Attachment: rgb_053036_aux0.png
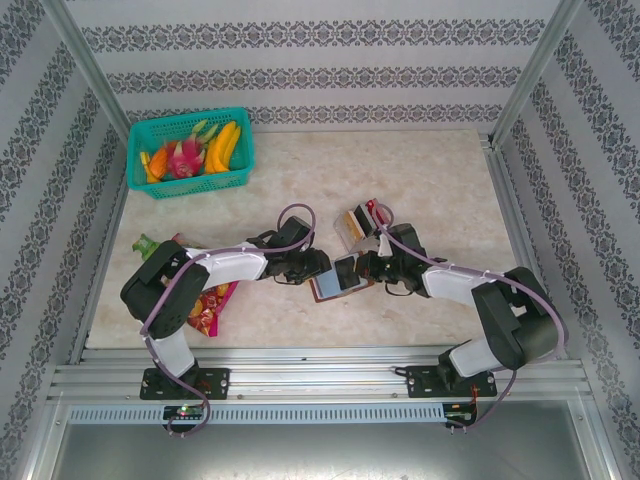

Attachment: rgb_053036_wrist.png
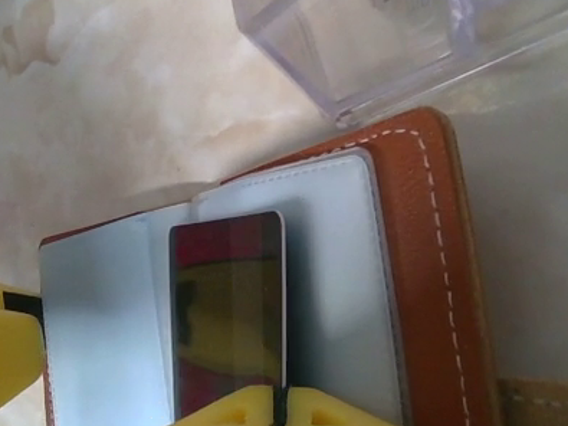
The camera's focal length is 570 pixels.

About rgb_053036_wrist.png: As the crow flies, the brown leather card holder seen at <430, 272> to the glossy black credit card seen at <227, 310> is 1.5in.
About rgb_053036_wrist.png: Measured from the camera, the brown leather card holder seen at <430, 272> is 3.2in away.
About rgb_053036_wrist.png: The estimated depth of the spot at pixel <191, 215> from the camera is 4.8in.
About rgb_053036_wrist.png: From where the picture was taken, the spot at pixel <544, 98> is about 3.7in away.
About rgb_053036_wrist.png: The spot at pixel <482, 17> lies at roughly 4.0in from the camera.
